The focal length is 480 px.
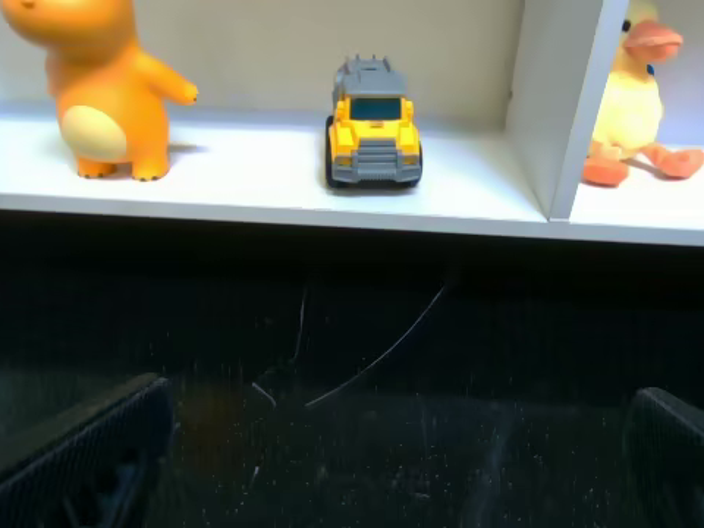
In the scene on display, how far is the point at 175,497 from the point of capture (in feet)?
0.77

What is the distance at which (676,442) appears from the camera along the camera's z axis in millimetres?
77

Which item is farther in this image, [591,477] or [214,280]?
[214,280]

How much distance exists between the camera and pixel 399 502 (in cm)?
23.0

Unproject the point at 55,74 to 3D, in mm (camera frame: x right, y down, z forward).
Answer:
(-181, -116, 296)

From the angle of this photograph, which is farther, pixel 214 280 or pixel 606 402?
pixel 214 280

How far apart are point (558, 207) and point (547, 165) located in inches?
1.16

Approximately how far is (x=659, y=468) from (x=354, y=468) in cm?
18.6

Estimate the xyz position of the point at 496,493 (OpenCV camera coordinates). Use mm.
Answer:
(72, 115, 233)

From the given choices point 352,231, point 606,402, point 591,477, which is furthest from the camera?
point 352,231

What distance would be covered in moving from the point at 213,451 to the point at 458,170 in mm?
244

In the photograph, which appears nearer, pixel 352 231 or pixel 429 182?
pixel 429 182

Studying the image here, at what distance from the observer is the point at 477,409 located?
0.28 m

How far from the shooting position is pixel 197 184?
1.079 ft

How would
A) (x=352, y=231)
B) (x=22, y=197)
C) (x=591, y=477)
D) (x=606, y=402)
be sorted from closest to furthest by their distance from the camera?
(x=591, y=477)
(x=606, y=402)
(x=22, y=197)
(x=352, y=231)

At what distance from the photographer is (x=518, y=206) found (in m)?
0.30

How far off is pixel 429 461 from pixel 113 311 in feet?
0.82

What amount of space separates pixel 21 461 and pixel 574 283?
1.264 ft

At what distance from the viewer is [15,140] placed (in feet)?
1.31

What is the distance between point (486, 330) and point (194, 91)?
0.851 feet

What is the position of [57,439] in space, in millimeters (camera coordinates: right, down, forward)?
(-44, 26, 73)

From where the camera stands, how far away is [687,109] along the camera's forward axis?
37.2 cm

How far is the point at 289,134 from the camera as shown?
407mm
